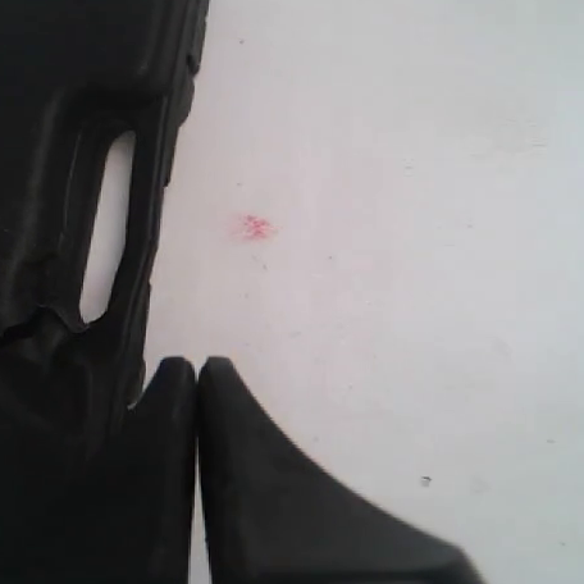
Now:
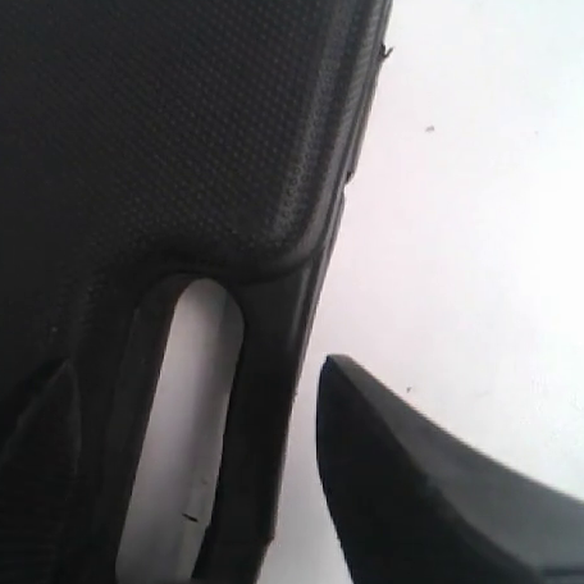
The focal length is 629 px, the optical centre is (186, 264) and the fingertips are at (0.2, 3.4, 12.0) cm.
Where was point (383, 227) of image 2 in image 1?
[223, 100]
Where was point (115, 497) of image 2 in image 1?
[74, 252]
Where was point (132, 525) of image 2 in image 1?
[85, 290]
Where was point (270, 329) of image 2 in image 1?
[149, 131]
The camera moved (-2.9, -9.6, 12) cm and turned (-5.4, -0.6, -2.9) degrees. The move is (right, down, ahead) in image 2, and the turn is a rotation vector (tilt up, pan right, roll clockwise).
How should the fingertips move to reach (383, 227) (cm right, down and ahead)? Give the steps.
Match in image 1: (223, 100)
Lens distortion: small
With the camera's turn undone = (223, 100) rotated by (5.4, 0.6, 2.9) degrees = (241, 37)
Shift in y = 37 - 227 = -190 px
Pixels from centre = 37 - 264 = -227 px
Depth = (focal length * move down - pixels from centre * move ahead) / shift = (629 * (-9.6) - (-227) * 12) / (-190) = (-6038.4 - (-2724)) / (-190) = -3314.4 / (-190) = 17.4 cm
Right of the camera = (x - centre x) * depth / focal length = (383 - 186) * 17.4 / 629 = 5.4 cm
Down from the camera = (y - centre y) * depth / focal length = (227 - 264) * 17.4 / 629 = -1.0 cm
From the fingertips = (right, down, depth) - fingertips = (5.4, -1.0, 17.4) - (0.2, 3.4, 12.0) = (5.2, -4.4, 5.4) cm
If I closed now, would that point be between the fingertips? no
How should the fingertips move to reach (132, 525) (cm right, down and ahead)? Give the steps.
Match in image 1: (85, 290)
Lens distortion: small
With the camera's turn undone = (85, 290) rotated by (5.4, 0.6, 2.9) degrees = (92, 226)
Shift in y = 226 - 525 = -299 px
Pixels from centre = 226 - 264 = -38 px
Depth = (focal length * move down - pixels from centre * move ahead) / shift = (629 * (-9.6) - (-38) * 12) / (-299) = (-6038.4 - (-456)) / (-299) = -5582.4 / (-299) = 18.7 cm
Right of the camera = (x - centre x) * depth / focal length = (132 - 186) * 18.7 / 629 = -1.6 cm
Down from the camera = (y - centre y) * depth / focal length = (525 - 264) * 18.7 / 629 = 7.8 cm
From the fingertips = (right, down, depth) - fingertips = (-1.6, 7.8, 18.7) - (0.2, 3.4, 12.0) = (-1.8, 4.4, 6.7) cm
If I closed now, would that point be between the fingertips? no
